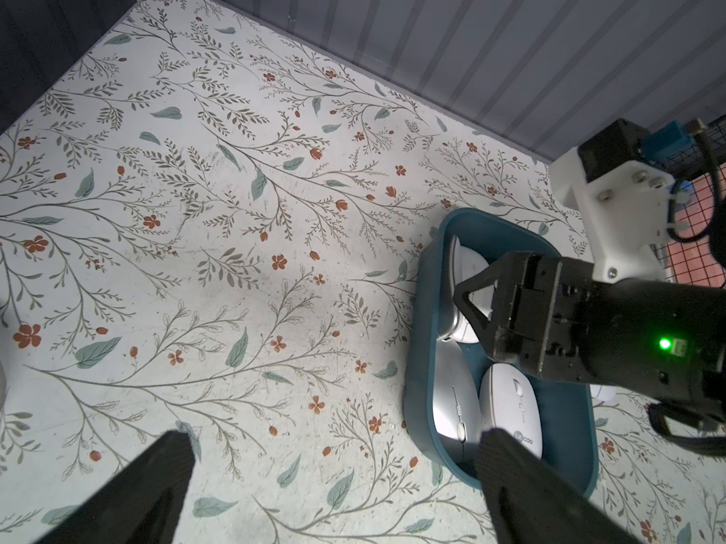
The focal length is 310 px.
**Ignoring left-right and up-down, how far ahead of the fingers along the tool axis is the white mouse at (508,401)?
(A) 0.149m
(B) 0.244m**
A

**Give the lateral move that would center the gripper on the silver mouse at (456,412).
(A) left: 0.115m
(B) right: 0.115m**
B

**Relative to where the hand is now, is the white mouse at (508,401) left or right?
(A) left
(B) right**
B

